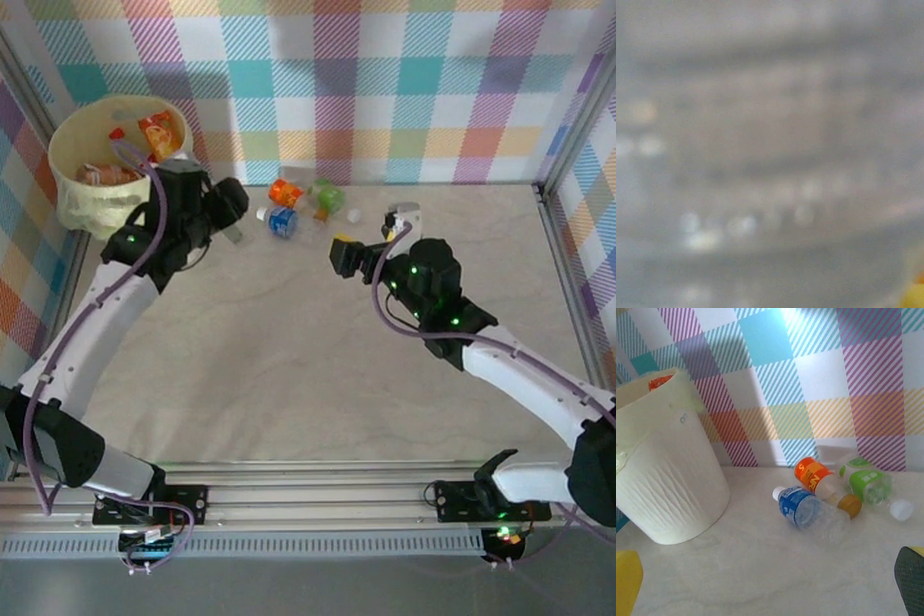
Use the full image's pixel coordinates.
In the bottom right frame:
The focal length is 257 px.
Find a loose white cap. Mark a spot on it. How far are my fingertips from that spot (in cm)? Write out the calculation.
Where the fingertips would meet: pixel (768, 562), depth ≈ 9.3 cm
Loose white cap: pixel (900, 510), depth ≈ 39.1 cm
Forward = object depth - fingertip depth = 39.1 - 9.3 = 29.8 cm
Right of the fingertips ≈ 20.7 cm
Down from the fingertips ≈ 3.4 cm
Distance = √(forward² + right² + down²) = √(29.8² + 20.7² + 3.4²) = 36.4 cm
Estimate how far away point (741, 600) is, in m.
0.400
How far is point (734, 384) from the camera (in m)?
0.562
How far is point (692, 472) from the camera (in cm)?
49.1
